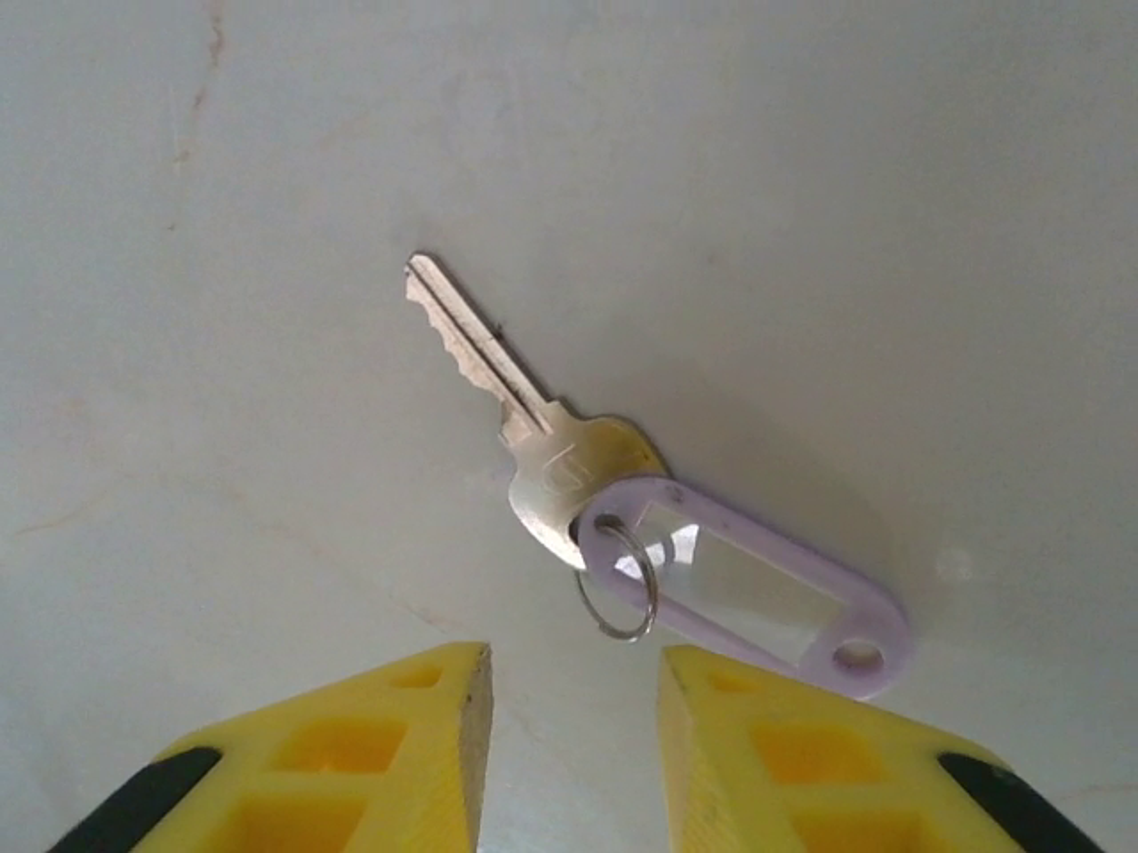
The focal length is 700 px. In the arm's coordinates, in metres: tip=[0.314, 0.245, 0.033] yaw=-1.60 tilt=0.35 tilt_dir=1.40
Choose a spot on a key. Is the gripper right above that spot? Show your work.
Key: at (534, 436)
Going straight down, the gripper lands at: (615, 594)
Offset right in the image ≈ -0.013 m
Offset up in the image ≈ 0.026 m
Image right, in the arm's axes = (cos(yaw), sin(yaw)) = (cos(-1.60), sin(-1.60)) = (-0.029, -1.000)
Image up, in the arm's axes = (-sin(yaw), cos(yaw)) = (1.000, -0.029)
Move = offset right · image right + offset up · image up = -0.013 · (-0.029, -1.000) + 0.026 · (1.000, -0.029) = (0.026, 0.012) m
New position = tip + move = (0.314, 0.245) + (0.026, 0.012) = (0.340, 0.257) m
Length of the move = √(0.026² + 0.012²) = 0.029 m
Lined up (within 0.02 m)? 0.029 ≥ 0.02, so no
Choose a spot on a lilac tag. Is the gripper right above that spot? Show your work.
Lilac tag: at (765, 596)
Going straight down, the gripper lands at: (615, 594)
Offset right in the image ≈ 0.023 m
Offset up in the image ≈ 0.005 m
Image right, in the arm's axes = (cos(yaw), sin(yaw)) = (cos(-1.60), sin(-1.60)) = (-0.029, -1.000)
Image up, in the arm's axes = (-sin(yaw), cos(yaw)) = (1.000, -0.029)
Move = offset right · image right + offset up · image up = 0.023 · (-0.029, -1.000) + 0.005 · (1.000, -0.029) = (0.004, -0.023) m
New position = tip + move = (0.314, 0.245) + (0.004, -0.023) = (0.318, 0.222) m
Length of the move = √(0.004² + (-0.023)²) = 0.023 m
Lined up (within 0.02 m)? 0.023 ≥ 0.02, so no
